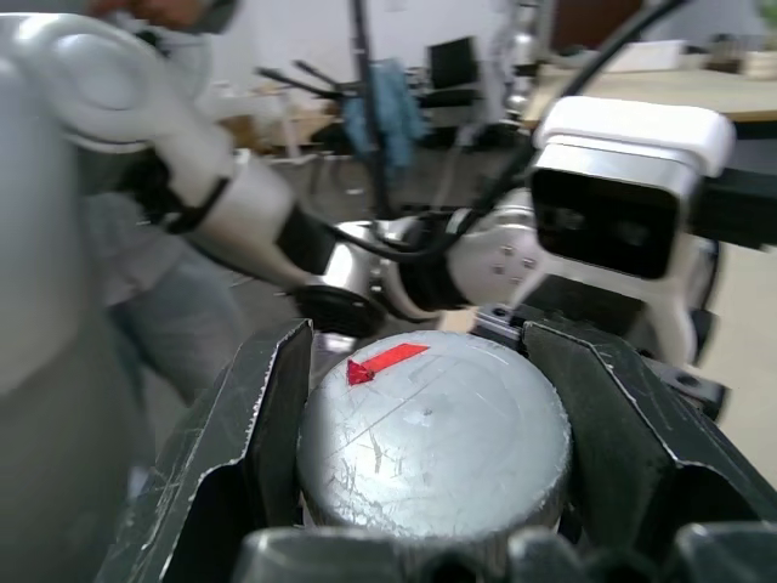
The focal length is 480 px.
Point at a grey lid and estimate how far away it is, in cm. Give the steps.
Position in the image: (449, 446)
Endpoints: (301, 429), (569, 440)
Size in the image = √((569 − 301)² + (440 − 429)²) = 268 px
True size ≈ 4.3 cm
Distance from the camera = focal length × true size ÷ size in the image = 480 × 4.3 ÷ 268 = 7.7 cm
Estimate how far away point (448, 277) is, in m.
0.301
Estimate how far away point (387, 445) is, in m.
0.076
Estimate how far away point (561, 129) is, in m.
0.135
